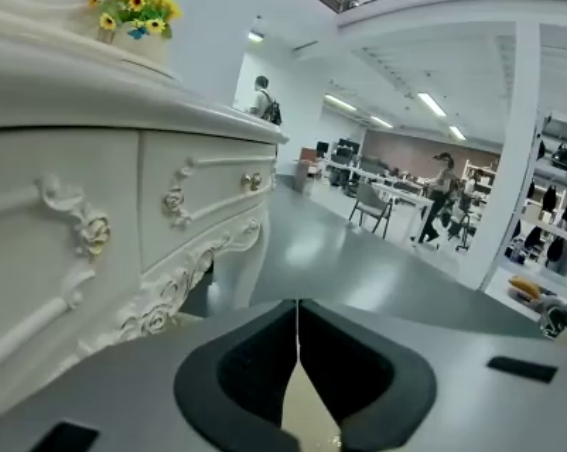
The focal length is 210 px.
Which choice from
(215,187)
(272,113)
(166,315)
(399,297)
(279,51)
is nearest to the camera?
(166,315)

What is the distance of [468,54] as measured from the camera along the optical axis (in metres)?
1.698

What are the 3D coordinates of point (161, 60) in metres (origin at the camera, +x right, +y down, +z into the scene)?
(-0.269, -0.348, 0.346)

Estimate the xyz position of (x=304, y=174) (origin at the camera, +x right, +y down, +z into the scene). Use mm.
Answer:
(435, -1066, 4307)

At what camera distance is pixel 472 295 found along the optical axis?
4.357 feet

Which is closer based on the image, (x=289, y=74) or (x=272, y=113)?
(x=272, y=113)

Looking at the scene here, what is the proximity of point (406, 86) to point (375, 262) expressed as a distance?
407.1cm

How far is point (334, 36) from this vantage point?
7.618 feet

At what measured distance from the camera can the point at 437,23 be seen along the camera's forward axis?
1.265 meters

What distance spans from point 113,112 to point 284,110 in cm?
427.0

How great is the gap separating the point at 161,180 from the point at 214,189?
9.6cm

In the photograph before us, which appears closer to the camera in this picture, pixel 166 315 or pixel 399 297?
pixel 166 315

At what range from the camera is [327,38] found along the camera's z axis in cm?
237.7

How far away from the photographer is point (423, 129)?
14.867 feet

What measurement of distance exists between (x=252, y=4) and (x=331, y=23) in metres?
2.590

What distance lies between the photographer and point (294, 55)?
3305mm

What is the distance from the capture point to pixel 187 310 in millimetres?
895

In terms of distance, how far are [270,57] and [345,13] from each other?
155.4 centimetres

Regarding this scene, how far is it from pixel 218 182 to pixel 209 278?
0.994 m

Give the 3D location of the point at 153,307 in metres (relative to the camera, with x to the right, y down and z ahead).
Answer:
(-0.123, 0.079, 0.184)

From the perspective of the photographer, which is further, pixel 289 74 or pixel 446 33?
pixel 289 74

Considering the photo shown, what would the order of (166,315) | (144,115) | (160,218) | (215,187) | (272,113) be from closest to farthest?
(144,115) → (160,218) → (166,315) → (215,187) → (272,113)

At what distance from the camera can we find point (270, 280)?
1.279 meters
